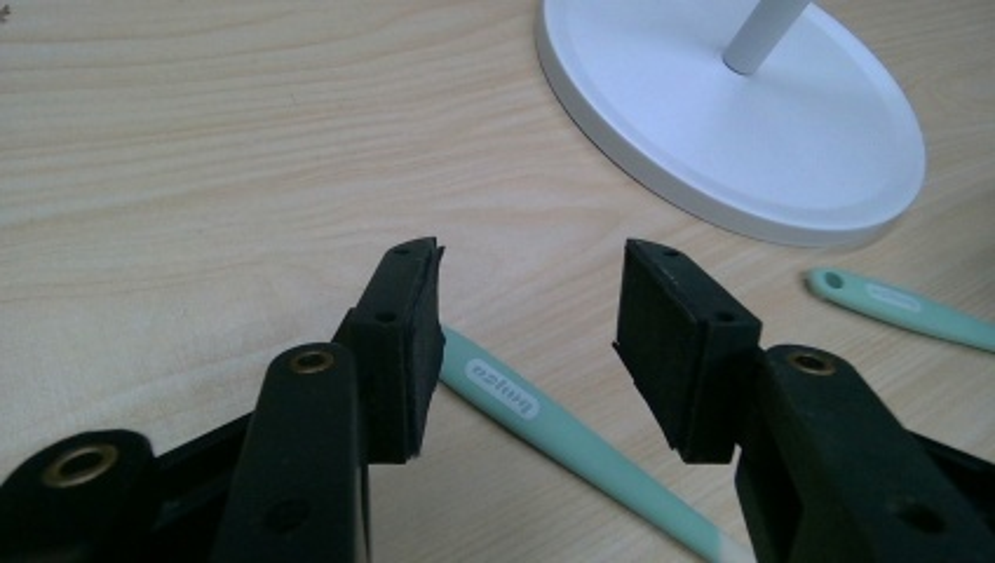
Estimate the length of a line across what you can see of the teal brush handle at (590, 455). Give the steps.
Actual span ≈ 1.2 cm
Opposite edges: (577, 473), (602, 439)
Span in the image = √((602 - 577)² + (473 - 439)²) = 42 px
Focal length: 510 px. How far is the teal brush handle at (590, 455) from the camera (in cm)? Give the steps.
Distance = focal length · actual span / span in the image = 510 · 1.2 / 42 = 14.6 cm
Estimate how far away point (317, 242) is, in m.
0.164
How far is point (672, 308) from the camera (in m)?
0.087
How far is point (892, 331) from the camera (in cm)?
20.6
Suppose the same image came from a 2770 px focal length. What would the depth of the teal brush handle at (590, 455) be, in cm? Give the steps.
Distance = focal length · actual span / span in the image = 2770 · 1.2 / 42 = 79.1 cm
